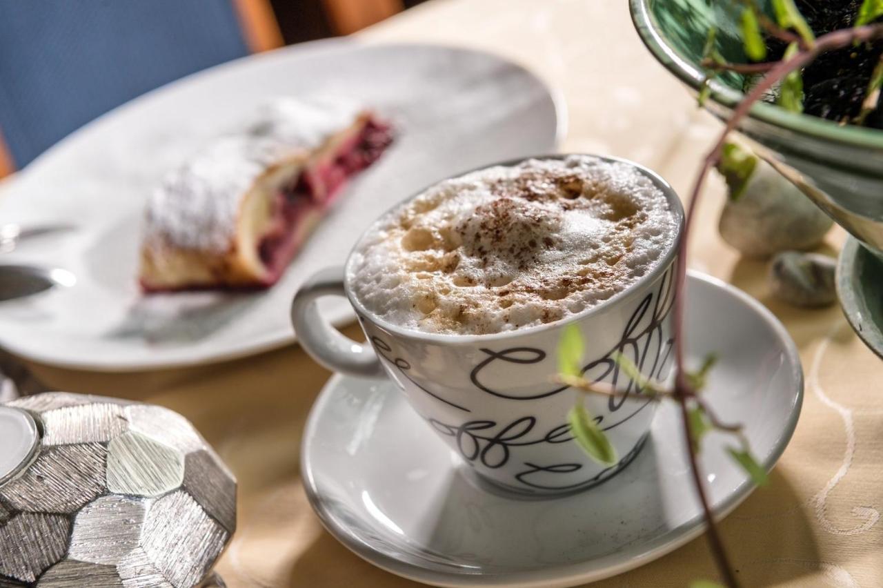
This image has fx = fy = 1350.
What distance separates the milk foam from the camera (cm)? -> Seen from the camera, the milk foam lies at a depth of 36.8 centimeters.
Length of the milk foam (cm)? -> At its longest, the milk foam measures roughly 9.0 centimeters.
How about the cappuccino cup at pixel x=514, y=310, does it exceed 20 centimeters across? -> no
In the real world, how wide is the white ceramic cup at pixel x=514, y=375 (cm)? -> A grasp on the white ceramic cup at pixel x=514, y=375 requires a jaw opening of about 9.7 centimeters.
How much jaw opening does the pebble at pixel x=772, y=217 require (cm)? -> Width-wise, the pebble at pixel x=772, y=217 comes in at 3.7 centimeters.
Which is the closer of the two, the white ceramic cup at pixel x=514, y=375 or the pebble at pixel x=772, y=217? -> In the depth comparison of the white ceramic cup at pixel x=514, y=375 and the pebble at pixel x=772, y=217, the closer one is the white ceramic cup.
